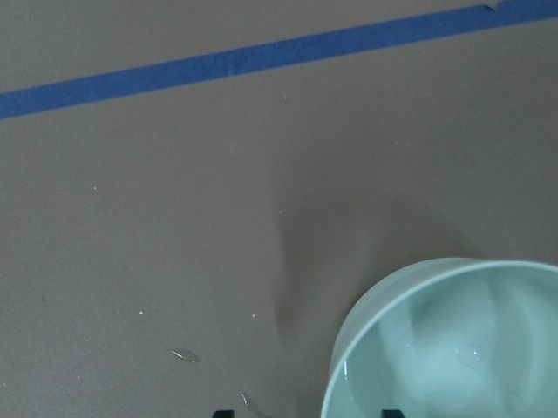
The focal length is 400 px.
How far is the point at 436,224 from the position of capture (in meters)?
0.18

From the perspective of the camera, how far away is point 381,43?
16.5 cm

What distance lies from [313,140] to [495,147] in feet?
0.26

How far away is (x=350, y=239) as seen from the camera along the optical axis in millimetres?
179

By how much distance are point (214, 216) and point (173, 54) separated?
0.225 feet

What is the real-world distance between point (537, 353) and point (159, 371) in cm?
17.1

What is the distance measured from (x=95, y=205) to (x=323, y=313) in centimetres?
11.1

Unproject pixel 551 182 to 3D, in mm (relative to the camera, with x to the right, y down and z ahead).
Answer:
(119, -12, 177)

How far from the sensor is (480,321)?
0.594 feet

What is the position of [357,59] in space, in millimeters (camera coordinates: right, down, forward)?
(32, -62, 166)

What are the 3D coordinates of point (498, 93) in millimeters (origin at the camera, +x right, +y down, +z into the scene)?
(92, -49, 170)

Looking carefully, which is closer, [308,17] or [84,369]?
[308,17]

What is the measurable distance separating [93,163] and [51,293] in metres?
0.06

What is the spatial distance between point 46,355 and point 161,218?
8.4 centimetres

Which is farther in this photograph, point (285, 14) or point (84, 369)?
point (84, 369)

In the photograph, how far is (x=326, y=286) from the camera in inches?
7.17

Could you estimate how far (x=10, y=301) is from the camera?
0.588 ft

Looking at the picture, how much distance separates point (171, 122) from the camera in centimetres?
16.9

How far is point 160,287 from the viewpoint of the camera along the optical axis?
0.591 feet

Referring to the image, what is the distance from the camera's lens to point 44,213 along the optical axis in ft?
0.57
